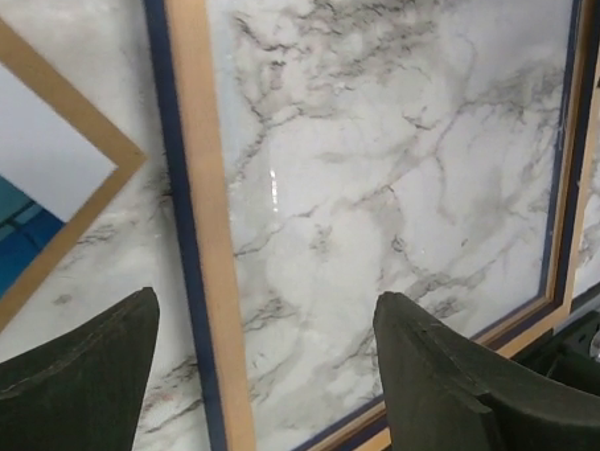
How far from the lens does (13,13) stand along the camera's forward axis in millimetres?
159

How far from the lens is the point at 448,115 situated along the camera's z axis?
307 millimetres

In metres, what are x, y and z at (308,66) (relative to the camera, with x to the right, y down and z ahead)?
(0.004, -0.071, 0.235)

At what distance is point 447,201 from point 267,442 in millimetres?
179

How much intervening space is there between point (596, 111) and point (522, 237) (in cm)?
10.7

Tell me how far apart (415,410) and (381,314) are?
3.7cm

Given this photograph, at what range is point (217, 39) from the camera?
20.4cm

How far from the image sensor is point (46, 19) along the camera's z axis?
16.5 cm

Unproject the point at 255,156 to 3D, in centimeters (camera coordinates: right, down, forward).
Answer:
(-2.0, -3.0, 22.8)

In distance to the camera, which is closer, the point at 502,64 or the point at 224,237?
the point at 224,237

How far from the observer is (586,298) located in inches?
20.34

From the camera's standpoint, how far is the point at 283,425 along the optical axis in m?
0.281

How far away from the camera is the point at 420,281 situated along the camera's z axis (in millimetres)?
330

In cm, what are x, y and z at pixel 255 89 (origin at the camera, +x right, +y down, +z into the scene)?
(-1.9, -5.7, 22.0)

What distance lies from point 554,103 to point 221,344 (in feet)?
1.012

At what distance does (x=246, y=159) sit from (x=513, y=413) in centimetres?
17.7

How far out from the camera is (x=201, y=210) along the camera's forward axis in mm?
196

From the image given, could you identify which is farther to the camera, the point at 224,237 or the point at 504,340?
the point at 504,340

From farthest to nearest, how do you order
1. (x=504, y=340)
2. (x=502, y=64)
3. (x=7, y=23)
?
(x=504, y=340) → (x=502, y=64) → (x=7, y=23)

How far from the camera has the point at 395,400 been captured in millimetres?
123

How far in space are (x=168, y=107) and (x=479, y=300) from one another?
0.283m

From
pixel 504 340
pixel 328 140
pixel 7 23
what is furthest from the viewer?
pixel 504 340

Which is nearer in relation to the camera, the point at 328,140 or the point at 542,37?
the point at 328,140
